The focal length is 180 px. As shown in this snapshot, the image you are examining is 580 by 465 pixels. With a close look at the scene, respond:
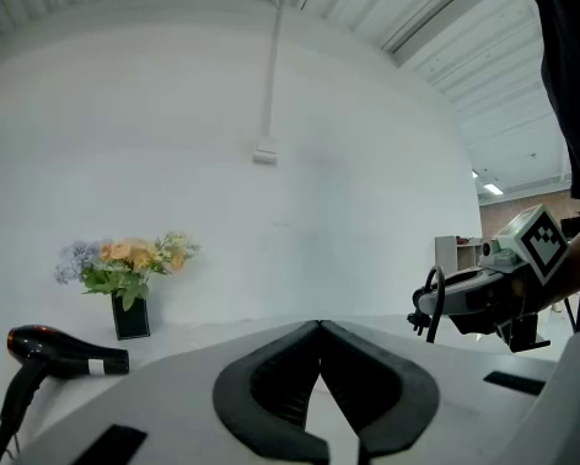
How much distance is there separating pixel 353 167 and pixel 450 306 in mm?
755

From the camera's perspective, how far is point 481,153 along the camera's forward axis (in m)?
1.847

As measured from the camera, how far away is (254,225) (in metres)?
0.644

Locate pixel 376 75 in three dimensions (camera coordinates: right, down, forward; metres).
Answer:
(0.553, -1.082, 0.939)

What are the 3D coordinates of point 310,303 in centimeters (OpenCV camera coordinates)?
(7.2, 26.9, 67.2)

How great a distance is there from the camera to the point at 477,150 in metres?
1.832

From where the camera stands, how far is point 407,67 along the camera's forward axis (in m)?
1.035

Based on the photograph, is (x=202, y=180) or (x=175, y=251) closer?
(x=175, y=251)

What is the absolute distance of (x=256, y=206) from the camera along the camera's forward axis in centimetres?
65.1

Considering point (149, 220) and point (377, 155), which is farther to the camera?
point (377, 155)

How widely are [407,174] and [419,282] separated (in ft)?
2.069

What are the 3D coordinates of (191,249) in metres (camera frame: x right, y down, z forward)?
(-0.288, 0.048, 0.517)

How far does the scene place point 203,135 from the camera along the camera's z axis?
2.020 feet

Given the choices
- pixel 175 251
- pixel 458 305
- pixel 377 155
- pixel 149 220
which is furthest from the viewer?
pixel 377 155

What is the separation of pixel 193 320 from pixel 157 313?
12.0cm

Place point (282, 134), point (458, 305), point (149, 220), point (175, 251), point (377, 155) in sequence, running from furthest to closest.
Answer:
point (377, 155)
point (282, 134)
point (149, 220)
point (175, 251)
point (458, 305)

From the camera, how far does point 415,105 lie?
1.040 metres

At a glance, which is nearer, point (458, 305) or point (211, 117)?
point (458, 305)

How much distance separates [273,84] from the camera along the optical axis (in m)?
0.711

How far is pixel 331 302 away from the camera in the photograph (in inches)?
27.42

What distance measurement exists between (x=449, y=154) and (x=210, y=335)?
189.5cm

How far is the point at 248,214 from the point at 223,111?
42.9 cm

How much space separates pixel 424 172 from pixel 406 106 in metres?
0.522
